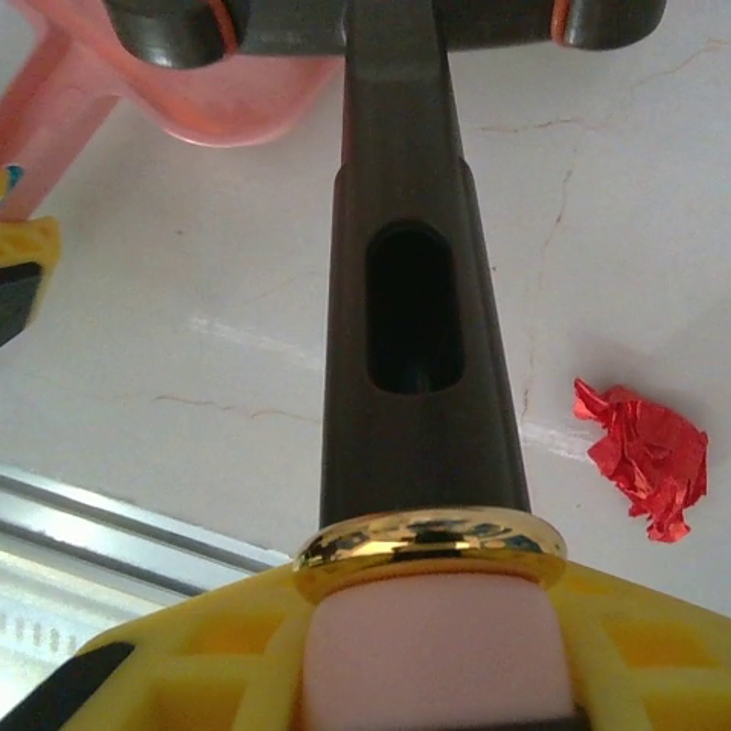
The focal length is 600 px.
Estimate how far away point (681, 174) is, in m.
0.216
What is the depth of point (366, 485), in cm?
6.8
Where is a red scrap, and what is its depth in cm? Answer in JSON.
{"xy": [649, 453], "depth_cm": 22.6}
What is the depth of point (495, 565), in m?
0.062
